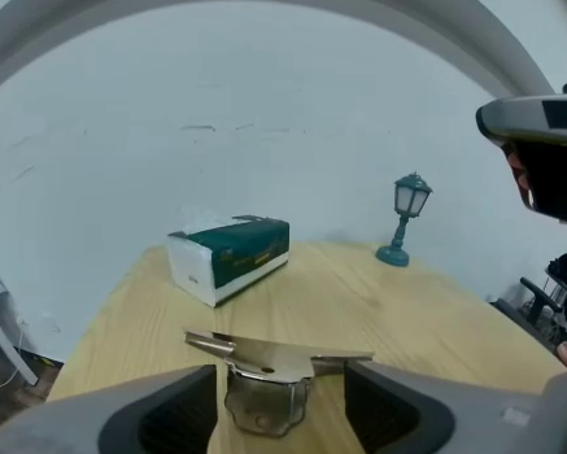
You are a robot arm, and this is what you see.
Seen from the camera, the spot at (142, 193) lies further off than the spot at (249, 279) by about 168 mm.
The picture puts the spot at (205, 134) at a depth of 409 mm.
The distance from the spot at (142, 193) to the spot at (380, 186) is 600 mm.
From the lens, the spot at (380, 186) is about 494 mm away.
